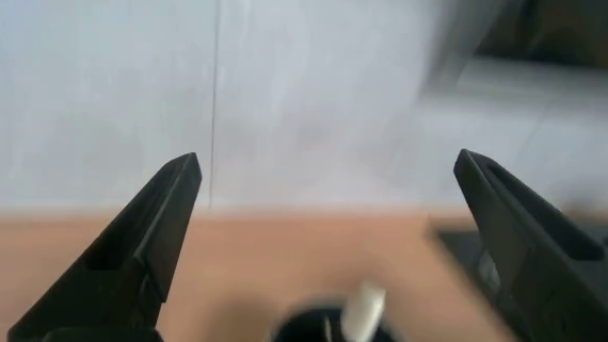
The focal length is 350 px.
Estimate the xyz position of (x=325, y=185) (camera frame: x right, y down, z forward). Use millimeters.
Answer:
(53, 37, 858)

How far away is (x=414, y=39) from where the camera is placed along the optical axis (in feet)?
2.378

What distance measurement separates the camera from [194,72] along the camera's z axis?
0.647m

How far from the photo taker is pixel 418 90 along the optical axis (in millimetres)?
786

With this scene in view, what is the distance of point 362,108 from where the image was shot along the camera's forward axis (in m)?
0.773

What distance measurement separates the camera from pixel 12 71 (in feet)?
1.879

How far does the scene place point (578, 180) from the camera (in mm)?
1131

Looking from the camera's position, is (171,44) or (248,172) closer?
(171,44)

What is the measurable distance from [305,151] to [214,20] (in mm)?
326

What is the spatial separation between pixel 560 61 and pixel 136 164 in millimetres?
924

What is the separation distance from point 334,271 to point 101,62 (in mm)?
605

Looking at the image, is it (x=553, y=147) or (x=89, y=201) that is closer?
(x=89, y=201)

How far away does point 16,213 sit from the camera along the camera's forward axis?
0.694m

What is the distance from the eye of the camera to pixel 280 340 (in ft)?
1.129

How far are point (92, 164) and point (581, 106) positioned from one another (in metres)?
1.134

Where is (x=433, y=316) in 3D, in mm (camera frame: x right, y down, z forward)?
(266, 300, 704)

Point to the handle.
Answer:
(361, 314)

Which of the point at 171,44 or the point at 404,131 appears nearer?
the point at 171,44
